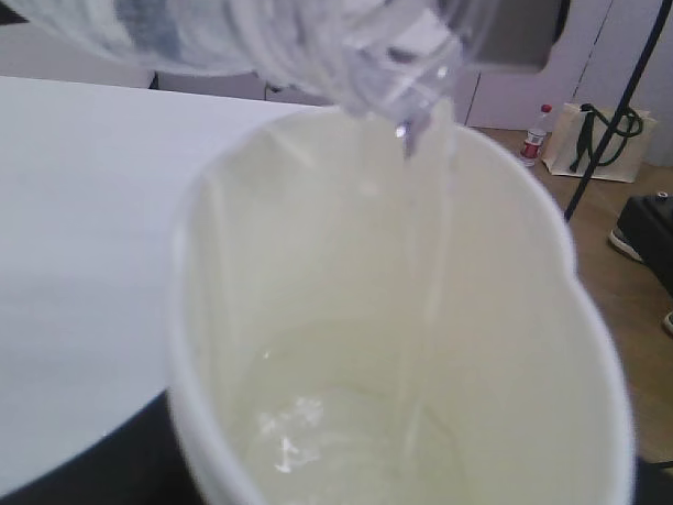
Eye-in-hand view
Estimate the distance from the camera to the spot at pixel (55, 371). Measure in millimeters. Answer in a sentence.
Measured from the camera, the spot at pixel (55, 371) is 229 mm away.
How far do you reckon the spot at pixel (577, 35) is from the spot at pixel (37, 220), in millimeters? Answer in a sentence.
The real-world distance between the spot at pixel (577, 35) and the spot at pixel (37, 220) is approximately 2163 mm.
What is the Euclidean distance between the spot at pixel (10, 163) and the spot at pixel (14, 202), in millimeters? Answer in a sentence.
As the crow flies, the spot at pixel (10, 163) to the spot at pixel (14, 202) is 45 mm.
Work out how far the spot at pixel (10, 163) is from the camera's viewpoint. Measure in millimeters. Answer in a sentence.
Looking through the camera, the spot at pixel (10, 163) is about 340 mm away.
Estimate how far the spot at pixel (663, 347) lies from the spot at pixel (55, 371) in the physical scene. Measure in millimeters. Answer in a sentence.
A straight line from the spot at pixel (55, 371) to the spot at pixel (663, 347) would be 1518 mm long.
